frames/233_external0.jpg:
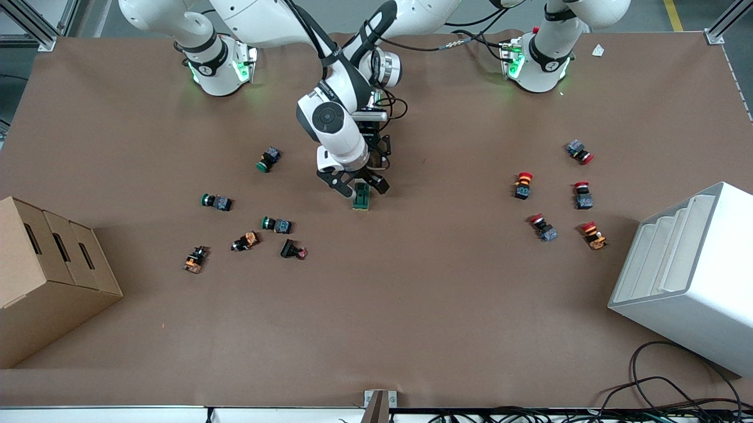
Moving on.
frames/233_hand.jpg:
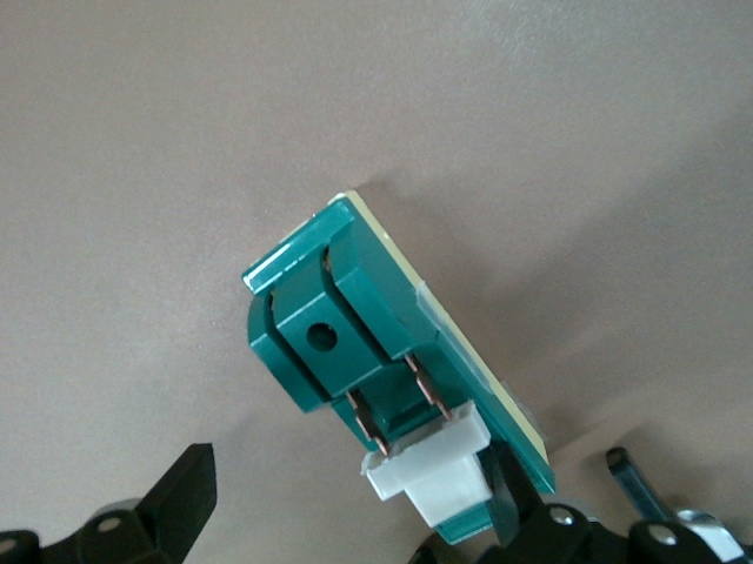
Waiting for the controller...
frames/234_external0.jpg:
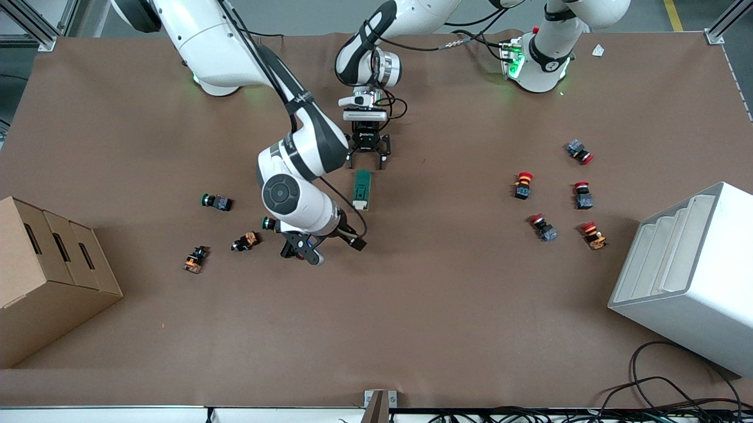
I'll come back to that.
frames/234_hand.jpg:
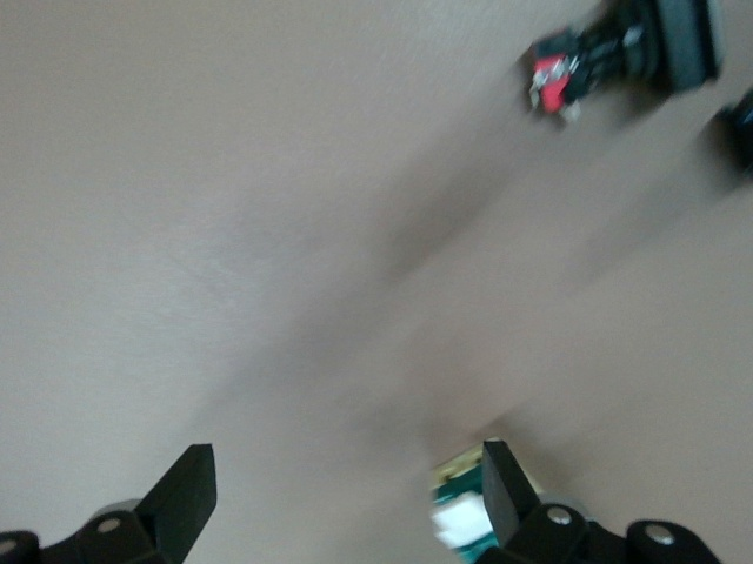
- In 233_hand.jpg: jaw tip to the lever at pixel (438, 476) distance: 4.4 centimeters
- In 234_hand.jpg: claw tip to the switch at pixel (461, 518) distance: 11.5 centimeters
